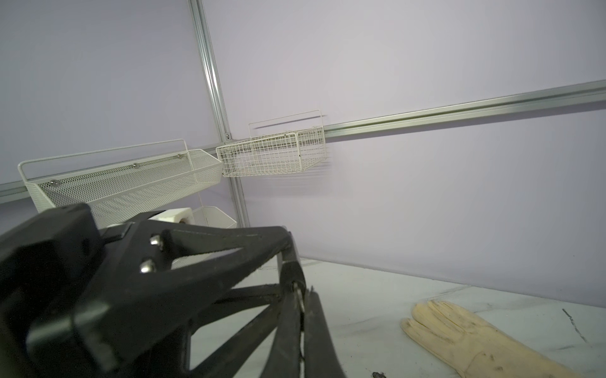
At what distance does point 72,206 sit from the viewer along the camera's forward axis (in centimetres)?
9.2

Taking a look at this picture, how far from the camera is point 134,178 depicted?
20.30 inches

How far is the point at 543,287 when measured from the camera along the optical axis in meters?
0.459

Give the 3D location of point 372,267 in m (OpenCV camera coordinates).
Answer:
(0.222, 0.241, 0.647)

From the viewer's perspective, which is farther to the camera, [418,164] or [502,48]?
[418,164]

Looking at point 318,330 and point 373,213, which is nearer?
point 318,330

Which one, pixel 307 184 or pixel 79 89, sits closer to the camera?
pixel 79 89

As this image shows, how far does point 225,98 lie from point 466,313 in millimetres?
855

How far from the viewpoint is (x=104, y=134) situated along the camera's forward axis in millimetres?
487

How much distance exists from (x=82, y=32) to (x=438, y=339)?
3.057ft

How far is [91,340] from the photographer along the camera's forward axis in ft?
0.183

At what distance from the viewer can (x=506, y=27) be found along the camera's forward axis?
37.8 cm

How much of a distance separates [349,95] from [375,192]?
0.252 m

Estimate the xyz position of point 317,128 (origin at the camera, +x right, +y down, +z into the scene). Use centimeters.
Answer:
(4.9, -14.1, 58.6)

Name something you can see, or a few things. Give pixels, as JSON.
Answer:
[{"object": "key", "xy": [299, 299]}]

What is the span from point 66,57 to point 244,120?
1.361 ft

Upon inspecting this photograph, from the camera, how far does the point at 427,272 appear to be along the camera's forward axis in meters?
0.570

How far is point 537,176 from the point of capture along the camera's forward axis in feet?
1.376
